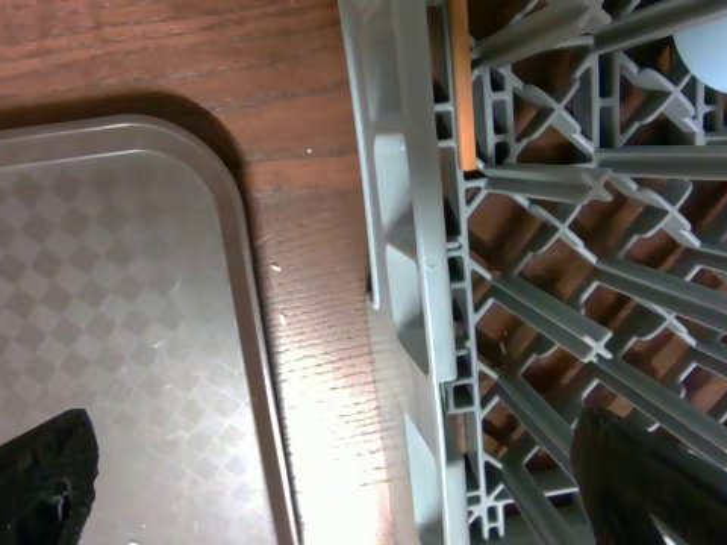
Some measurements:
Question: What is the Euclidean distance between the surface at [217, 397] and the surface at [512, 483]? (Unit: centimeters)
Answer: roughly 16.0 cm

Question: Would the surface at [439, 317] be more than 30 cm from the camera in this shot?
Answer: No

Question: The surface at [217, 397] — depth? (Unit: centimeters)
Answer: Depth: 25.3 cm.

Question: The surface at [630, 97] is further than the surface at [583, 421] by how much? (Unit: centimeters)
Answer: About 13.5 cm further away.

